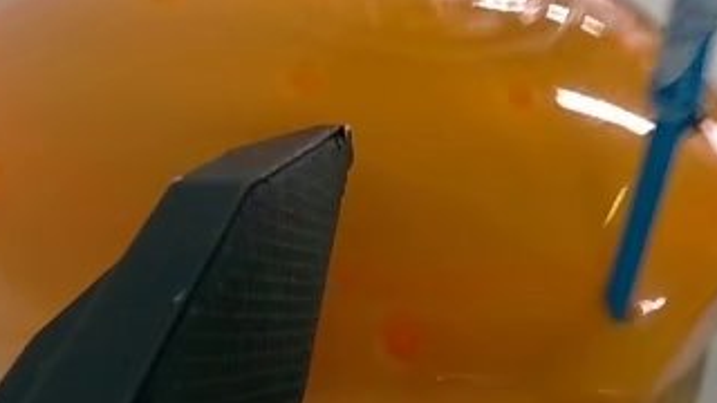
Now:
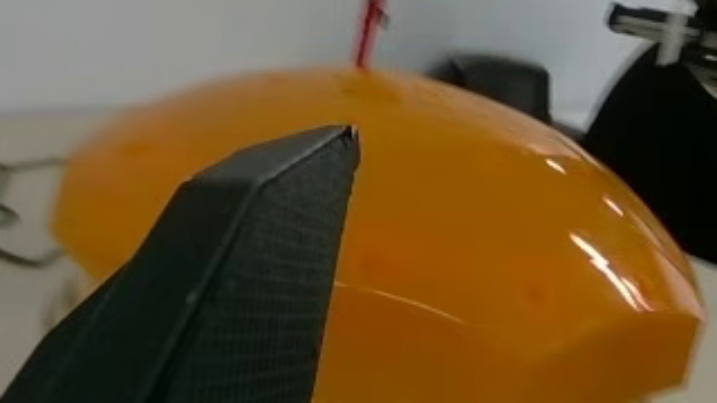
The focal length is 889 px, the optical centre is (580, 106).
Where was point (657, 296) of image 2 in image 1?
moved
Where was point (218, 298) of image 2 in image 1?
on the gripper
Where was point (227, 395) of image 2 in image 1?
on the gripper
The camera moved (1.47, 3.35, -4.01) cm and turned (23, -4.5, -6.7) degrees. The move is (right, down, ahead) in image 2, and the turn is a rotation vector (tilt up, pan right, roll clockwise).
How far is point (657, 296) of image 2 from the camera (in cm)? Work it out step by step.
Match in image 1: it moved, so can't triangulate
Estimated depth ~ 20.3 cm
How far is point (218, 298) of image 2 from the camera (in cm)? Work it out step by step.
Match in image 1: it moves with the camera, so can't triangulate
Estimated depth ~ 6.5 cm
